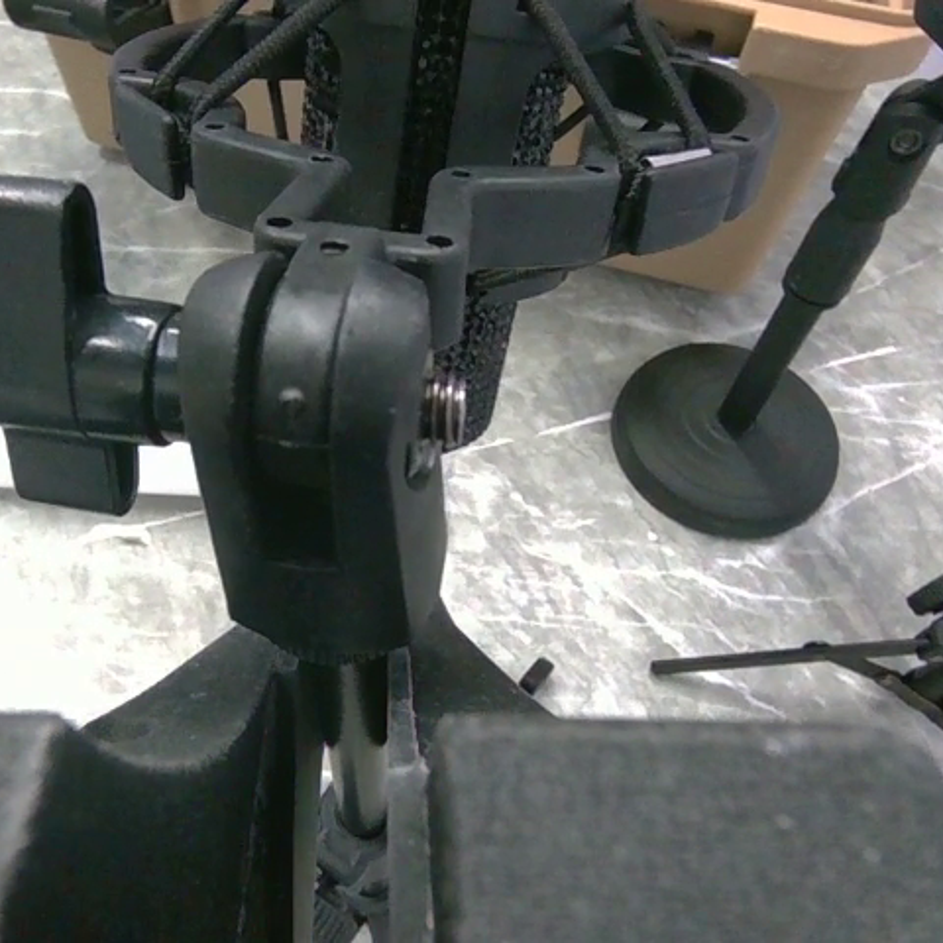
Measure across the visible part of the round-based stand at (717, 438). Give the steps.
Real size ≈ 10.8 cm
Edges: (621, 392), (828, 492)
Size in pixels = √((828 − 621)² + (492 − 392)²) = 230 px
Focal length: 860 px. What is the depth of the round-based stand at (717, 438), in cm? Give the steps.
Depth = focal length × real size / size in pixels = 860 × 10.8 / 230 = 40.4 cm
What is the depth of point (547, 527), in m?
0.403
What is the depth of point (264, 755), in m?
0.076
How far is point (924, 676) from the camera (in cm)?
33.5
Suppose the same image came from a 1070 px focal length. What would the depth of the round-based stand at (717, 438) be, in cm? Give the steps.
Depth = focal length × real size / size in pixels = 1070 × 10.8 / 230 = 50.2 cm
